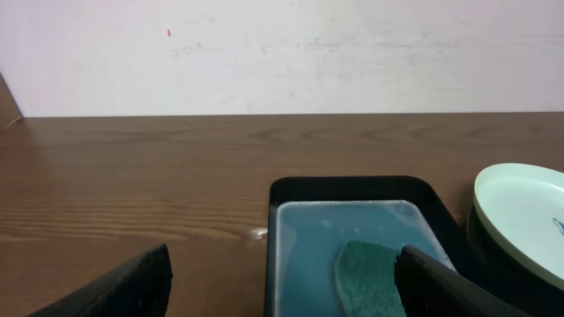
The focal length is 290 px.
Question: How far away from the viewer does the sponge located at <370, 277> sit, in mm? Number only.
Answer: 243

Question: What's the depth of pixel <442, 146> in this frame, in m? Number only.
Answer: 0.494

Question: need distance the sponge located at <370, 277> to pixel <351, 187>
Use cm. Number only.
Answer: 12.7

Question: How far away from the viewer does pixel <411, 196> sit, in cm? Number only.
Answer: 34.9

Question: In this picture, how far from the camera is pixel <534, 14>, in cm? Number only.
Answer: 54.5

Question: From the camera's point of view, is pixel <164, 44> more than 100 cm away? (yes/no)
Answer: no

